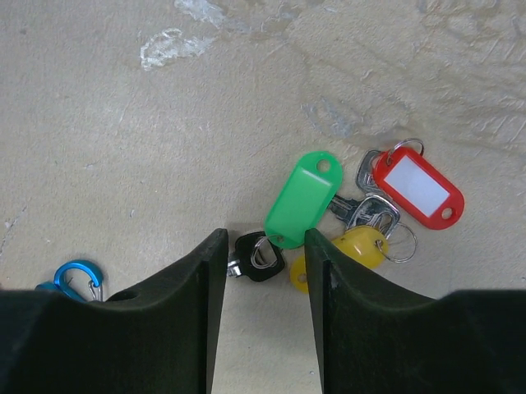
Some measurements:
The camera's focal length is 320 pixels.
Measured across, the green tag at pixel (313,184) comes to 2 cm.
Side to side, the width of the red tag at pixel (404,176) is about 2 cm.
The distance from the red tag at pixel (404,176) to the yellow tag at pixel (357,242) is 4 cm.
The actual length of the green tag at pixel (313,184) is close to 5 cm.
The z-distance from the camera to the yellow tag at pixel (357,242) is 15 cm.
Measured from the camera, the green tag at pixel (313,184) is 15 cm away.
